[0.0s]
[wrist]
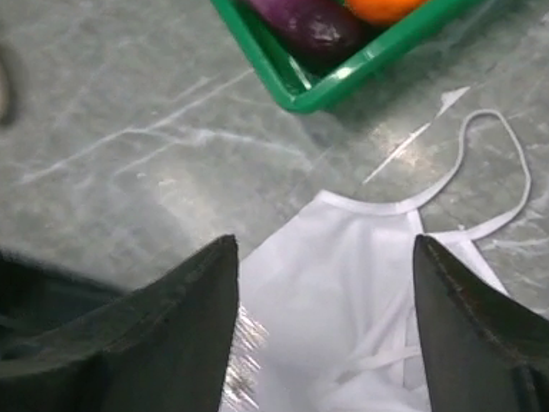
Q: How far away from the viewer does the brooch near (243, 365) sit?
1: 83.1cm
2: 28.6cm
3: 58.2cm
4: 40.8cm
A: 4
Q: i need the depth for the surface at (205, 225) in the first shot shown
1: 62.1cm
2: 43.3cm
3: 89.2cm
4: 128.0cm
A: 2
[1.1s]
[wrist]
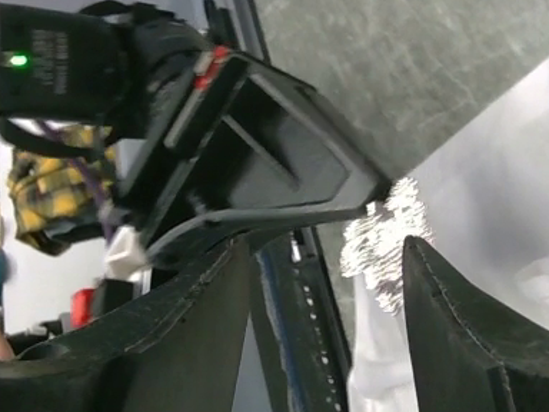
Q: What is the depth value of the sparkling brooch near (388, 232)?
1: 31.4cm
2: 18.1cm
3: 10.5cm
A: 2
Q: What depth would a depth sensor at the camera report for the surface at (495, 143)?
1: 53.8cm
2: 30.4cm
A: 2
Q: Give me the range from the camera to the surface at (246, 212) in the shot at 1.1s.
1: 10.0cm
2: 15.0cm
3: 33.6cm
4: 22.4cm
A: 4
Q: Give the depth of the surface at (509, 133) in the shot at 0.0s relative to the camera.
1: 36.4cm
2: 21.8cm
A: 1
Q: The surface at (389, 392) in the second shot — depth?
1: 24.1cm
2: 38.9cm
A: 2
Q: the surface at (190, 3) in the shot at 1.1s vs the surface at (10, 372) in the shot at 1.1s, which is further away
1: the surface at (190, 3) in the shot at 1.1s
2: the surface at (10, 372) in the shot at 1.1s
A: 1
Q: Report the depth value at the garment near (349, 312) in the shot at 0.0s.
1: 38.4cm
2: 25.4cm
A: 1
